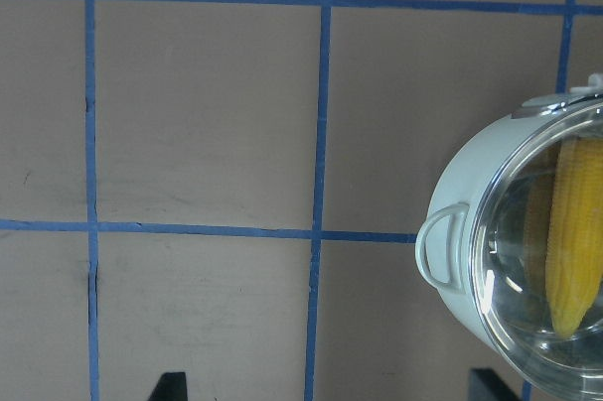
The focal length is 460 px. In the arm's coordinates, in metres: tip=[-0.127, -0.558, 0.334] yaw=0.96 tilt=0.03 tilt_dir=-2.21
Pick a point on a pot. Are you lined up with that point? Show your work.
Pot: at (454, 195)
Where the gripper would land: (308, 237)
Offset right in the image ≈ 0.126 m
Offset up in the image ≈ 0.049 m
Image right, in the arm's axes = (cos(yaw), sin(yaw)) = (cos(0.96), sin(0.96)) = (0.574, 0.819)
Image up, in the arm's axes = (-sin(yaw), cos(yaw)) = (-0.819, 0.574)
Move = offset right · image right + offset up · image up = 0.126 · (0.574, 0.819) + 0.049 · (-0.819, 0.574) = (0.032, 0.131) m
Goal = tip + move = (-0.127, -0.558) + (0.032, 0.131) = (-0.095, -0.427) m
Distance to move = √(0.032² + 0.131²) = 0.135 m
Lined up (within 0.02 m)? 0.135 ≥ 0.02, so no
